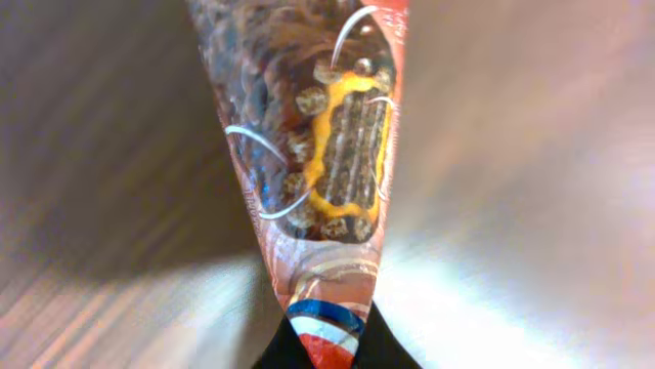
Quick one: gripper-relative move to the snack bag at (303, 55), all three components?
(A) left 4 mm, then up 67 mm, then forward 0 mm (B) left 4 mm, then down 67 mm, then forward 0 mm

(A)

